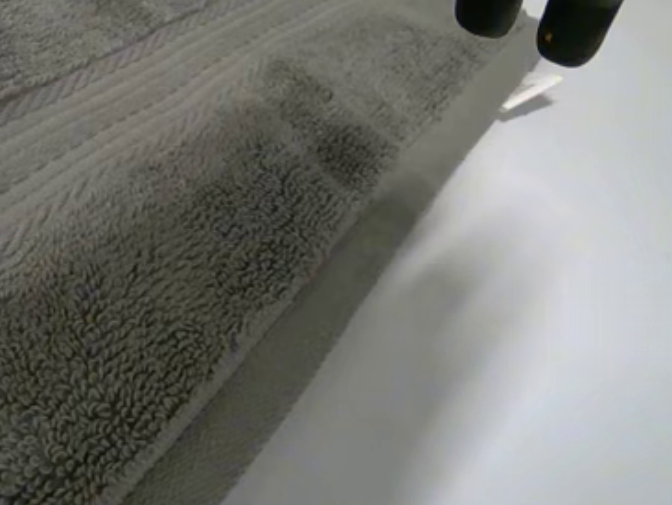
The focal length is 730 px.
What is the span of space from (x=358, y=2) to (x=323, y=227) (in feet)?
0.452

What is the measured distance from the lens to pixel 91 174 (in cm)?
17.8

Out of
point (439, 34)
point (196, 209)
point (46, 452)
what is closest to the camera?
point (46, 452)

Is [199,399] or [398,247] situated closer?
[199,399]

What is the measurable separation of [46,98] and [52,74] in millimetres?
10

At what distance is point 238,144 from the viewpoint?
0.693 feet

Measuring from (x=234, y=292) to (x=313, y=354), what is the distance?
2.5cm

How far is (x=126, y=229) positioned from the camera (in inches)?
6.80

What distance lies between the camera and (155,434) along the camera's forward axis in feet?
0.478

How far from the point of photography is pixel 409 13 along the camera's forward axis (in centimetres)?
31.9

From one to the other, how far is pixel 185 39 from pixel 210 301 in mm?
103

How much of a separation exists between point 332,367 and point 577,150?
0.185m

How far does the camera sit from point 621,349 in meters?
0.239

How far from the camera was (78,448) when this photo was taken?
13.6 centimetres

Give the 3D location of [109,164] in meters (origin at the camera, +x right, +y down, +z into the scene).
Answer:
(-0.059, -0.023, 0.183)

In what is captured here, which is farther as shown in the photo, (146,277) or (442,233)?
(442,233)

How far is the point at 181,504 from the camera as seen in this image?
0.140 m

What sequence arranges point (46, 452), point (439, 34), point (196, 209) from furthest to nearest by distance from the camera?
point (439, 34)
point (196, 209)
point (46, 452)

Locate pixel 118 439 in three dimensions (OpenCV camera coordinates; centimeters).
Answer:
(-4.3, 3.7, 14.1)

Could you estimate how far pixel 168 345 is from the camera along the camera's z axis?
159 millimetres

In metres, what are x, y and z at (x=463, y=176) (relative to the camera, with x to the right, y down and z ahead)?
(0.044, -0.027, 0.259)

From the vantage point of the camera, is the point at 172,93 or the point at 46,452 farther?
the point at 172,93

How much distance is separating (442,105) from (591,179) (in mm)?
72
